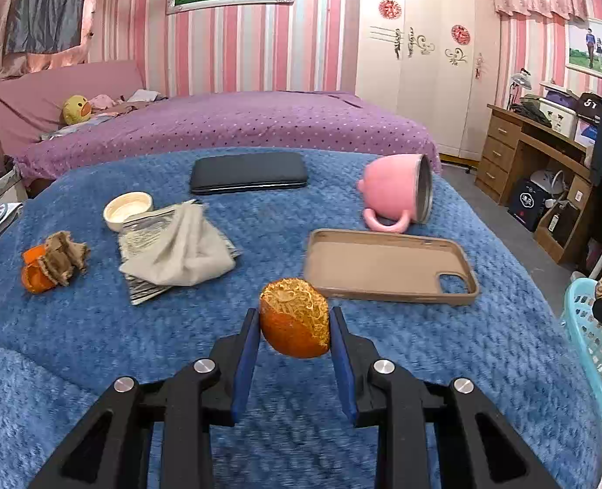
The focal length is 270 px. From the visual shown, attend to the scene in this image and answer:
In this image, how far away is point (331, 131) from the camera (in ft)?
2.961

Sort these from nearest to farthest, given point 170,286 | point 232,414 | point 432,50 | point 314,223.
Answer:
point 232,414, point 170,286, point 314,223, point 432,50

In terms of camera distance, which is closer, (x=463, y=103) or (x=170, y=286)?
(x=170, y=286)

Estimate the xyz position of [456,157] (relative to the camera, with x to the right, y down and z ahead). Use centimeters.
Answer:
(160.4, -89.5, 233.7)

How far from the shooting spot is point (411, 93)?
6.569 feet

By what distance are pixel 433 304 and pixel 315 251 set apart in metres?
0.108

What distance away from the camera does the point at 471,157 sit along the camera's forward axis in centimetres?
232.7

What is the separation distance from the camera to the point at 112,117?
1381 millimetres

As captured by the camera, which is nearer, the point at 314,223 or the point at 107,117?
the point at 314,223

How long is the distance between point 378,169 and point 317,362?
0.207m

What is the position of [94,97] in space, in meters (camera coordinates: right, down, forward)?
(-1.638, -1.190, 1.432)

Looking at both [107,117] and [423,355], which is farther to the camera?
[107,117]

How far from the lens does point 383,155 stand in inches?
37.62

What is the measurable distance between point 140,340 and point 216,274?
0.240ft

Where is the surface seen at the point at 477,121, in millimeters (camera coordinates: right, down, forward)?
(1806, -1262, 2115)

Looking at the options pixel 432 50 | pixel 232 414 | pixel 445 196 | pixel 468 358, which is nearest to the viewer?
pixel 232 414

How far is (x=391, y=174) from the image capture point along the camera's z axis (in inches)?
10.17

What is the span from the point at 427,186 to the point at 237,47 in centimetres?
281.8

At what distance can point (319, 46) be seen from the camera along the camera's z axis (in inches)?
87.67

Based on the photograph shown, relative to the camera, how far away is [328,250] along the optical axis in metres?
0.234

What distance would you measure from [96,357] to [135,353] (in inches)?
1.25

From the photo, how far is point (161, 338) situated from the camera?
151mm

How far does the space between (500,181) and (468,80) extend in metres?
1.138
